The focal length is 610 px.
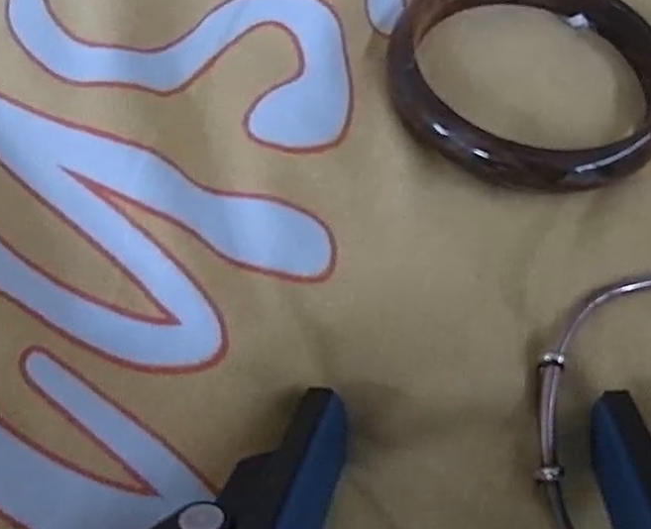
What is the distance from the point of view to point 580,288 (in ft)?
0.373

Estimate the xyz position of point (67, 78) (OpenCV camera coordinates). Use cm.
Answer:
(-6.5, -4.3, 13.5)

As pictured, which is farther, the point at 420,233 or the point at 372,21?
the point at 372,21

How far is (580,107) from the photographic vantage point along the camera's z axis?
131 millimetres

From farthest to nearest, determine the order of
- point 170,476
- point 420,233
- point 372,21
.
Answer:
point 372,21 > point 420,233 > point 170,476

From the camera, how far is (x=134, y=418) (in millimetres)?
102

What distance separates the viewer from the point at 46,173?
0.123 metres

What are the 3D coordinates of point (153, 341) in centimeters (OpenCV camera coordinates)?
(-3.2, 1.4, 10.8)

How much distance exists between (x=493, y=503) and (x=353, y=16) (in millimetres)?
115

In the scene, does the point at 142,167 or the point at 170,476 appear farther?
the point at 142,167

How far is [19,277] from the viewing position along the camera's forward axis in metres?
0.112

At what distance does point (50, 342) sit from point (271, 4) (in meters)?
0.095

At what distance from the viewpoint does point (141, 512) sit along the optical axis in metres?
0.095

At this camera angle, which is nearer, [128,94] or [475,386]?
[475,386]

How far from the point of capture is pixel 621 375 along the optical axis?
10.6 cm

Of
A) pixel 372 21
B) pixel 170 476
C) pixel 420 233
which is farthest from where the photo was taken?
pixel 372 21

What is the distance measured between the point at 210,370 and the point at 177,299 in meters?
0.015

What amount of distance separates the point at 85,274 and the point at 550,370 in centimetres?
9.1

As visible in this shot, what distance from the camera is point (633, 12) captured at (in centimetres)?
14.1

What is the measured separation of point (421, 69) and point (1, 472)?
0.124 meters

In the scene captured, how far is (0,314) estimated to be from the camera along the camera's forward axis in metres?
0.108

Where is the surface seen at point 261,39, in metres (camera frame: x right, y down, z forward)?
(-0.017, -0.053, 0.139)

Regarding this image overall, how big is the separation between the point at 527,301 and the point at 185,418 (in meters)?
0.068
